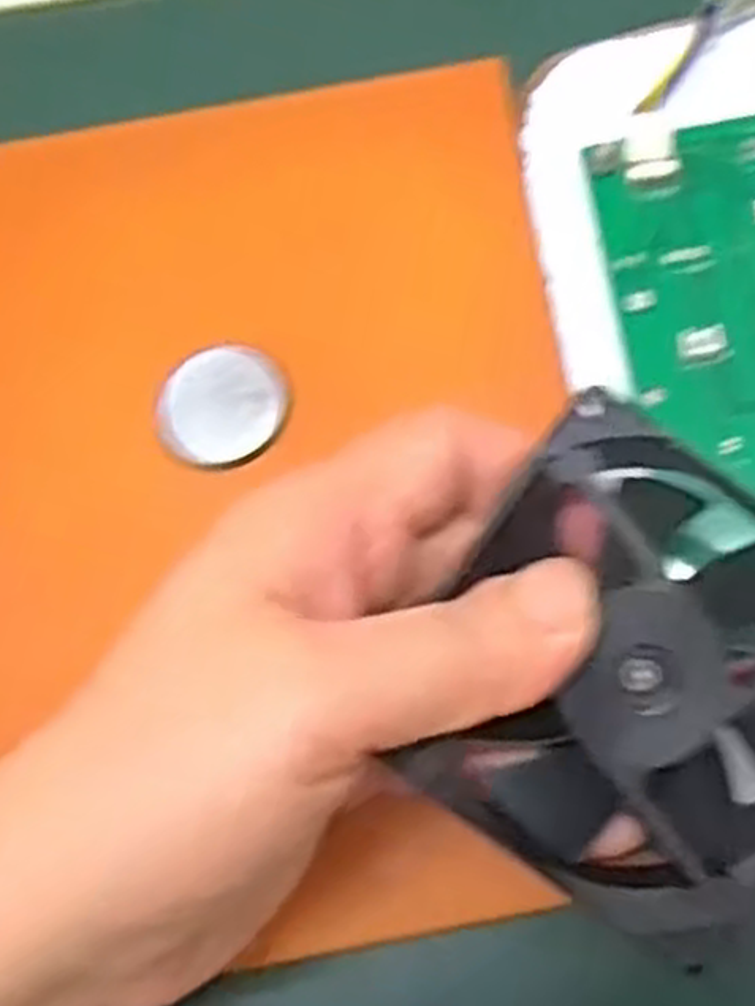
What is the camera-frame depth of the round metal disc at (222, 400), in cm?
28.5
